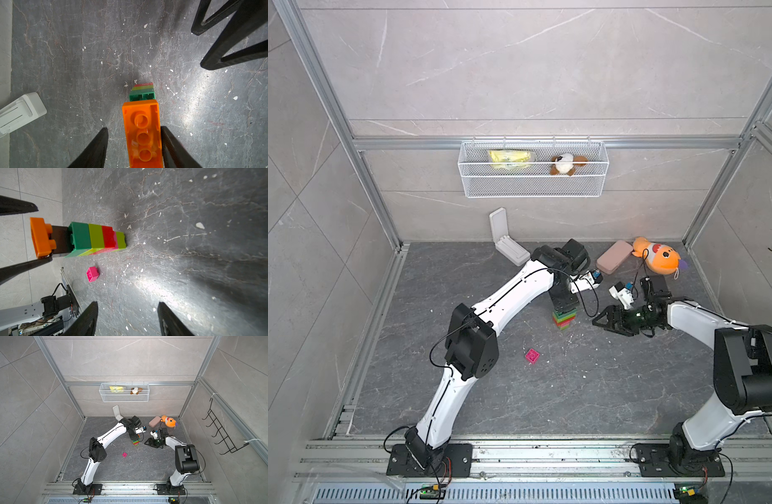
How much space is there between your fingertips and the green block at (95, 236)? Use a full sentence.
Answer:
The gap from the gripper tips to the green block at (95, 236) is around 93 mm.
